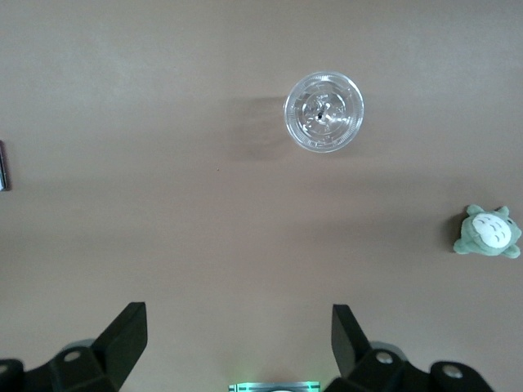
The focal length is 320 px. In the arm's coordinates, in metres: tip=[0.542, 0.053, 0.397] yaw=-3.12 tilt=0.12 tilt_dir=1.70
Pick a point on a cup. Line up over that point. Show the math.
Cup: pixel (324, 112)
Where the gripper would land: (252, 178)
Gap right in the picture ≈ 0.092 m
Gap up in the picture ≈ 0.107 m
Picture right, in the arm's axes = (cos(yaw), sin(yaw)) = (cos(-3.12), sin(-3.12)) = (-1.000, -0.022)
Picture up, in the arm's axes = (-sin(yaw), cos(yaw)) = (0.022, -1.000)
Move = gap right × picture right + gap up × picture up = 0.092 × (-1.000, -0.022) + 0.107 × (0.022, -1.000) = (-0.090, -0.109) m
Target = tip + move = (0.542, 0.053) + (-0.090, -0.109) = (0.452, -0.056) m
Distance to move = √((-0.090)² + (-0.109)²) = 0.141 m
Lined up before moving (within 0.02 m)? 0.141 ≥ 0.02, so no
